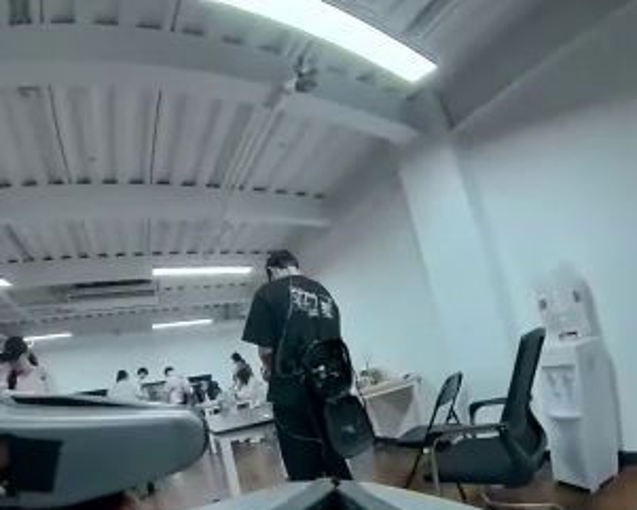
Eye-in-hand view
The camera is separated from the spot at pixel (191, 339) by 178.5 in.
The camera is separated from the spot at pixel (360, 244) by 126.1 in.
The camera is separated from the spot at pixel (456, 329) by 79.9 in.
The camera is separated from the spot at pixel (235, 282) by 188.7 in.
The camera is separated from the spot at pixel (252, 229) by 164.5 in.
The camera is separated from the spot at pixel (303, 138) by 107.8 in.
